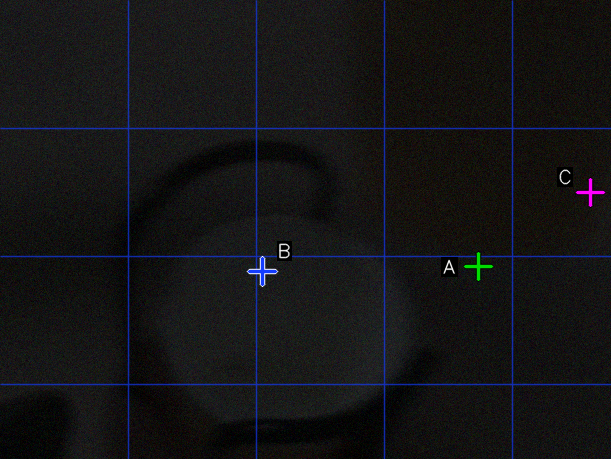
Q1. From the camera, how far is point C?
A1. 0.190m

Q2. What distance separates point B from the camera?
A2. 0.283m

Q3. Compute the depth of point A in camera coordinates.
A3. 0.197m

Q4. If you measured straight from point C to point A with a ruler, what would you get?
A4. 0.029m

